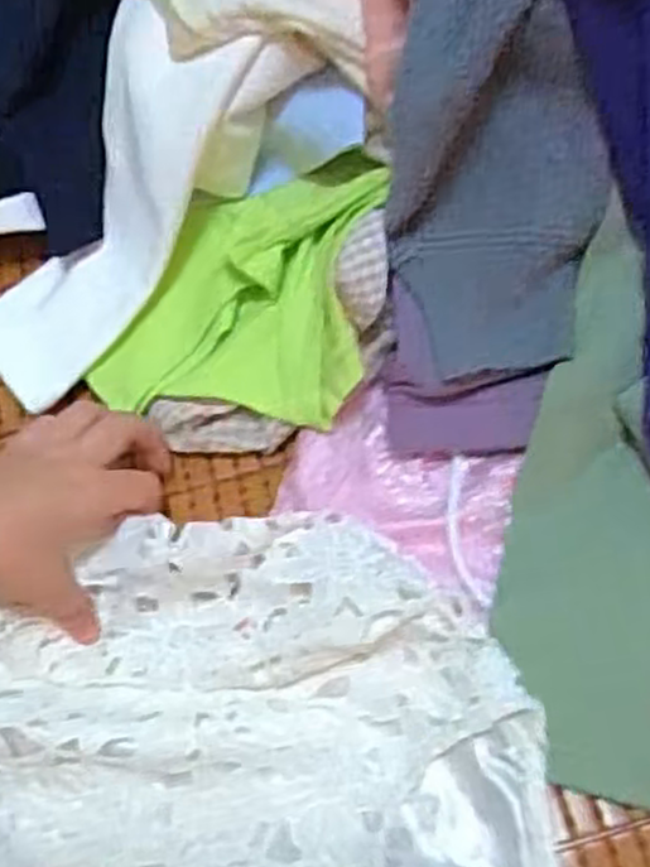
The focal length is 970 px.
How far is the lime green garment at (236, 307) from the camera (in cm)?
52.2
